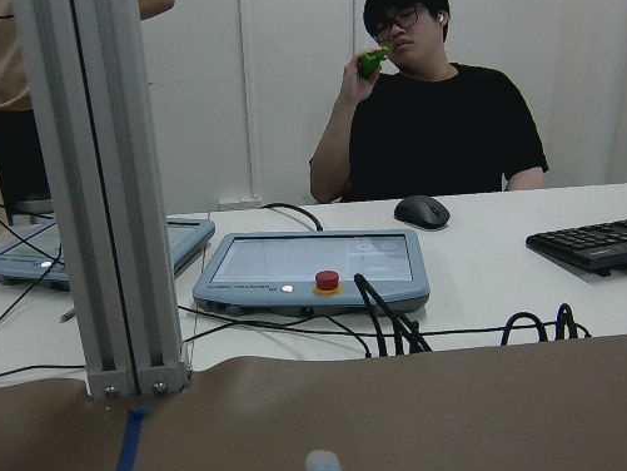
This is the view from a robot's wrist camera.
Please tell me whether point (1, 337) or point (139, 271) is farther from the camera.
point (1, 337)
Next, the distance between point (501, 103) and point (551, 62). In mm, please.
1046
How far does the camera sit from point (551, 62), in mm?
2366
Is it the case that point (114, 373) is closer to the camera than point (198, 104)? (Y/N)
Y.
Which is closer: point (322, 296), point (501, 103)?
point (322, 296)
